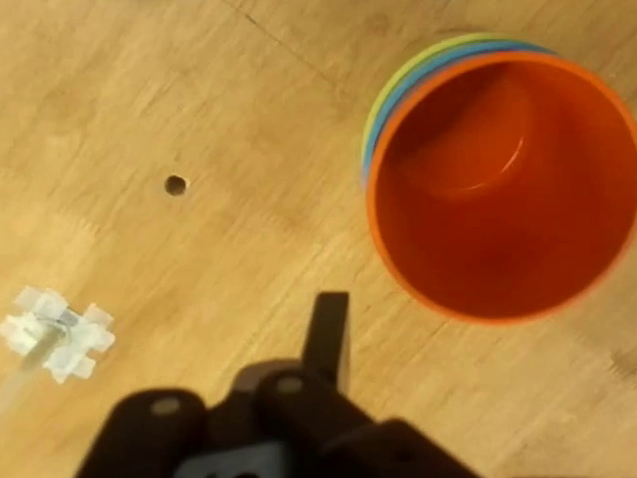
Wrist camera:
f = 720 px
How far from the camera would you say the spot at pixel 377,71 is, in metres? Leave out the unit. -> 0.302
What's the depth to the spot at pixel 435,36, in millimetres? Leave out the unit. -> 295
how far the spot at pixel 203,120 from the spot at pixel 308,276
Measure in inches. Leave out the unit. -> 3.4
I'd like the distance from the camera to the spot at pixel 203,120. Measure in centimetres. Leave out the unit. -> 31.5
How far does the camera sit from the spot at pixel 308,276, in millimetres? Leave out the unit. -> 343
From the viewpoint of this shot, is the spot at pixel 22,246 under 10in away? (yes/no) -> no
